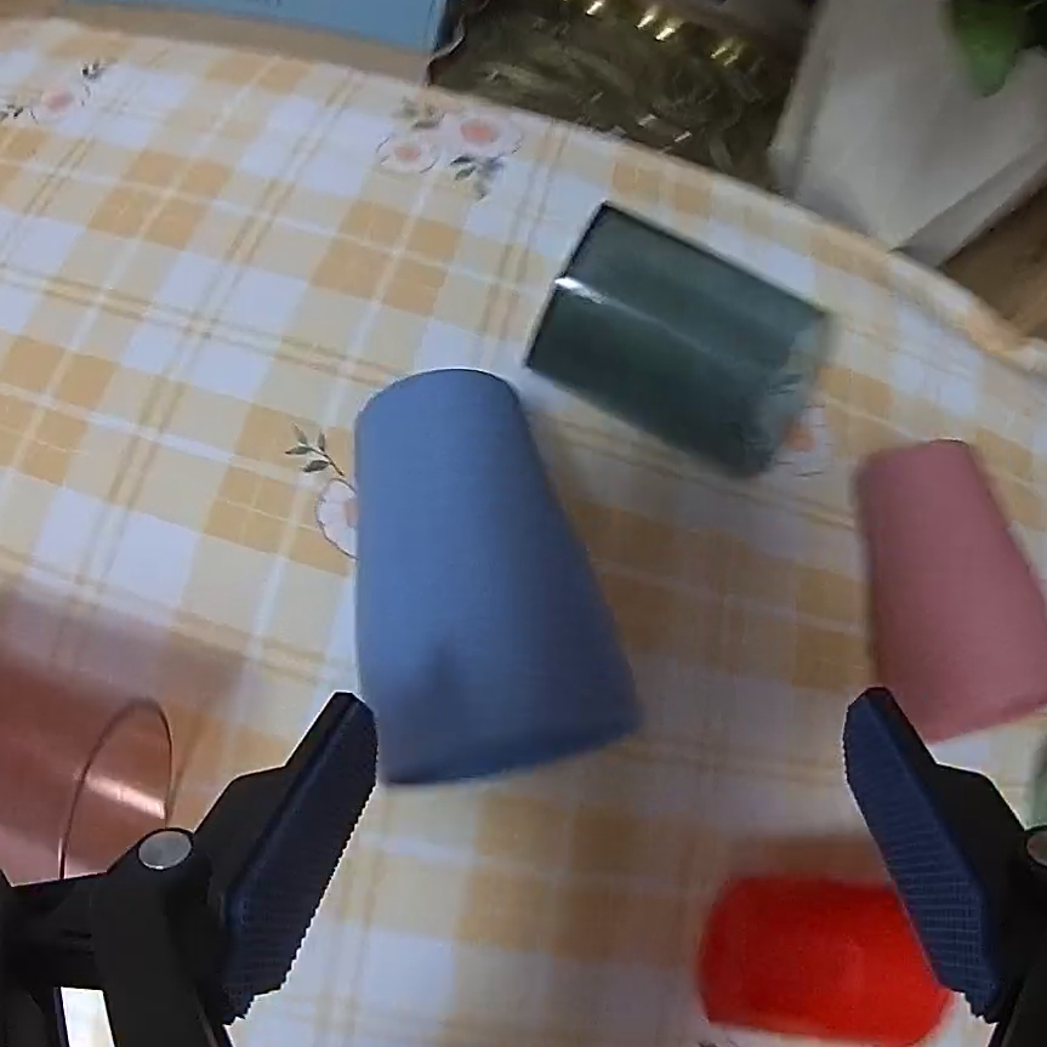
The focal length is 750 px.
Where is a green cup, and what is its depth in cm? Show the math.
Position in the image: (655, 330)
Opposite edges: (557, 280), (803, 406)
Apparent size = sqrt((803 - 557)^2 + (406 - 280)^2) = 276 px
True size: about 8.9 cm
Distance from the camera = focal length * true size / apparent size = 750 * 8.9 / 276 = 24.2 cm
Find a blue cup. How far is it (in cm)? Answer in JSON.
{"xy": [487, 637], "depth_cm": 16.8}
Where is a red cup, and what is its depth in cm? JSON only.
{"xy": [796, 955], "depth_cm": 17.6}
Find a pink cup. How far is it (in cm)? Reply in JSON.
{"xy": [965, 648], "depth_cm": 22.6}
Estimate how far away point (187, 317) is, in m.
0.24
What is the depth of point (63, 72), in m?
0.26
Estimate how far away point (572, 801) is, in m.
0.22
